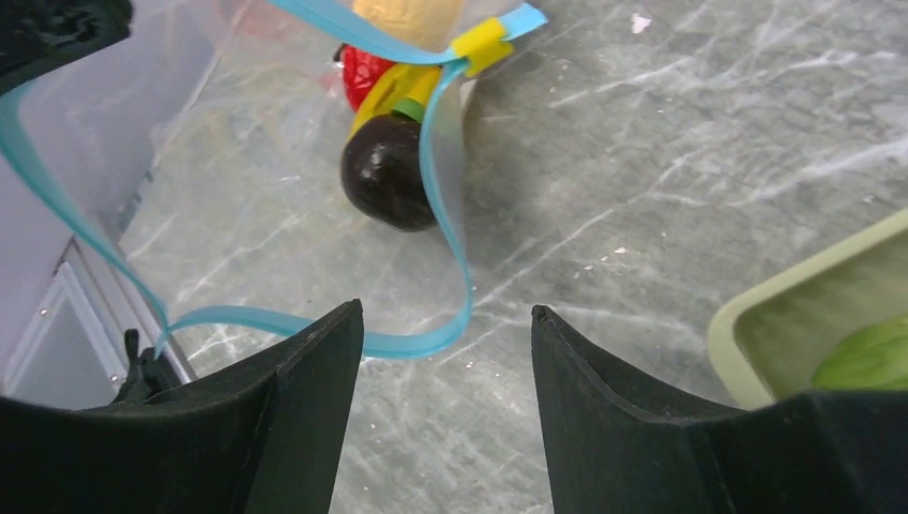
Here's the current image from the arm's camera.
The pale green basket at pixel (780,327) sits 18.3 centimetres from the gripper's fingertips.
